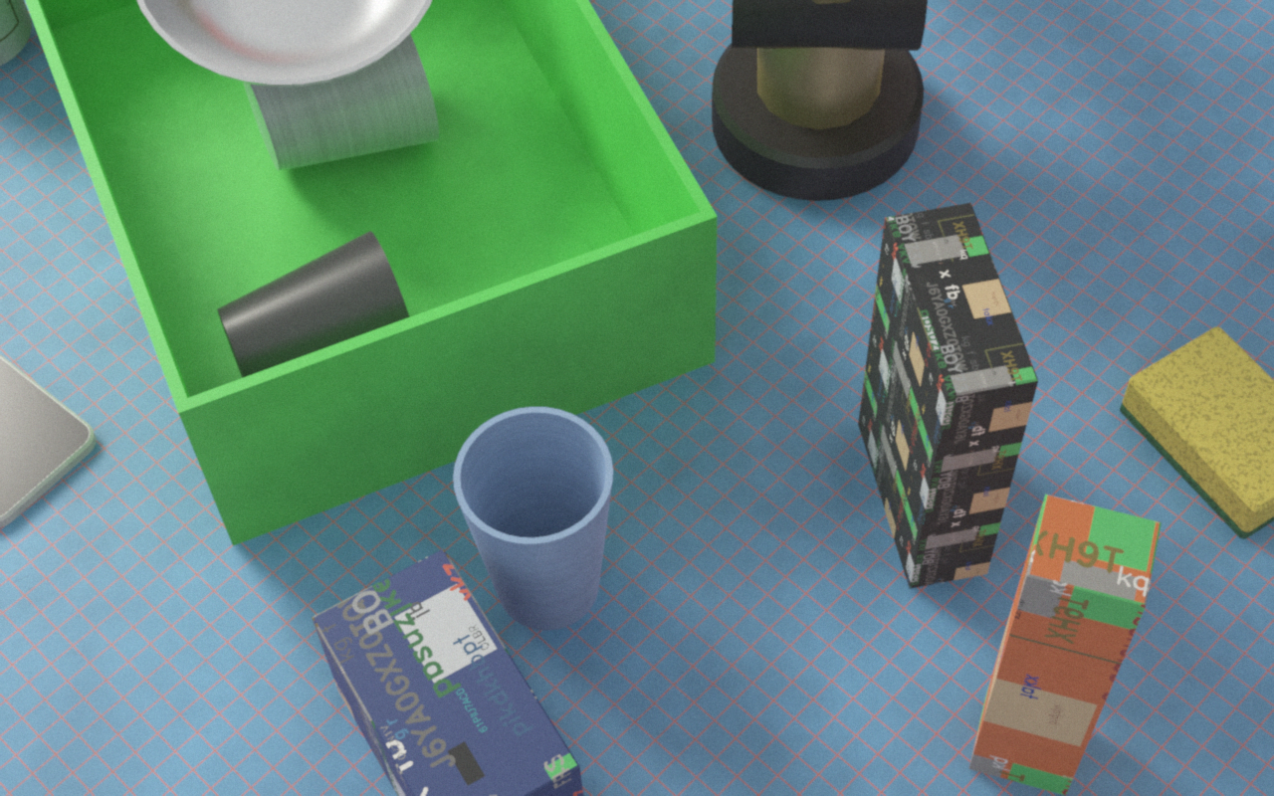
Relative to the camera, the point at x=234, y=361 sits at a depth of 1008 millimetres.
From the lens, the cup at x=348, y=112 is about 1023 millimetres away.
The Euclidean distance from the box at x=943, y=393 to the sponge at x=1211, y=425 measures 212 millimetres.
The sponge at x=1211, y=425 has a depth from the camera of 941 millimetres.
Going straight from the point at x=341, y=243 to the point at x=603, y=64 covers 181 millimetres.
